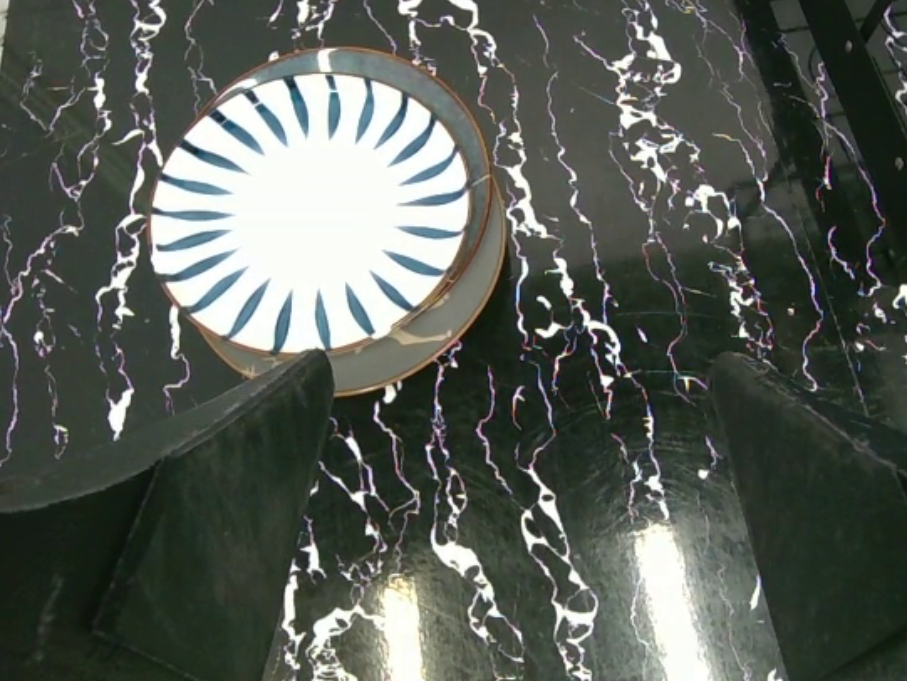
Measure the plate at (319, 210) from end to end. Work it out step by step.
Actual span ≈ 21.9 cm
Endpoints: (199, 326), (441, 84)
Span in the image = √((441 − 199)² + (326 − 84)²) = 342 px
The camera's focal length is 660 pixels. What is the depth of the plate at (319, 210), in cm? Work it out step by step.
Depth = focal length × actual span ÷ span in the image = 660 × 21.9 ÷ 342 = 42.3 cm
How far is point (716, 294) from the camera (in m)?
0.45
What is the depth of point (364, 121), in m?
0.43
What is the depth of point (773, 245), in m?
0.46
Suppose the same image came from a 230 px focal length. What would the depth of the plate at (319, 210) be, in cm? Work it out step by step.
Depth = focal length × actual span ÷ span in the image = 230 × 21.9 ÷ 342 = 14.7 cm
